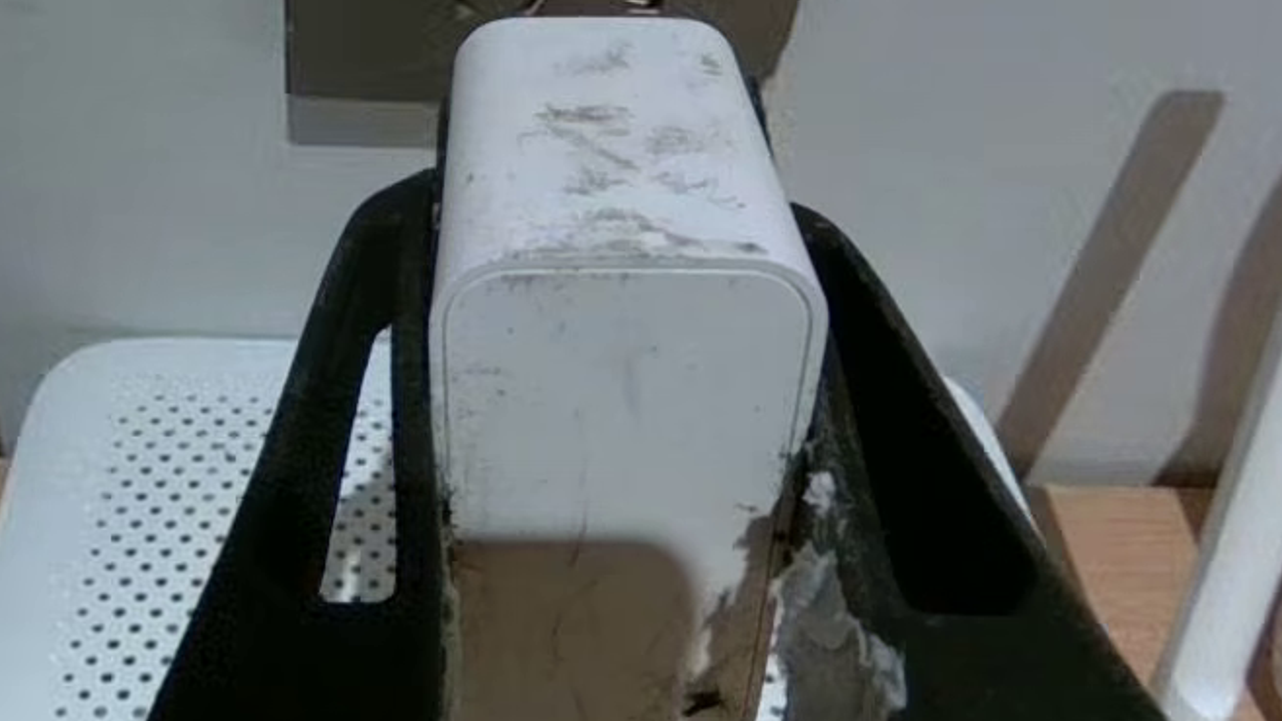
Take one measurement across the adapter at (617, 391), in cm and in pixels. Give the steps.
Physical span ≈ 3.0 cm
Edge pixels: (430, 377), (814, 407)
Span in the image = sqrt((814 - 430)^2 + (407 - 377)^2) = 385 px
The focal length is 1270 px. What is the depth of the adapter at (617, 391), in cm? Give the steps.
Depth = focal length * physical span / span in the image = 1270 * 3.0 / 385 = 9.9 cm
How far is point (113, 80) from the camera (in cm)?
23.0
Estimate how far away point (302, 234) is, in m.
0.255
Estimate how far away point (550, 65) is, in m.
0.115
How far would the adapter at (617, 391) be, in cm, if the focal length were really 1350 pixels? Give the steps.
Depth = focal length * physical span / span in the image = 1350 * 3.0 / 385 = 10.5 cm
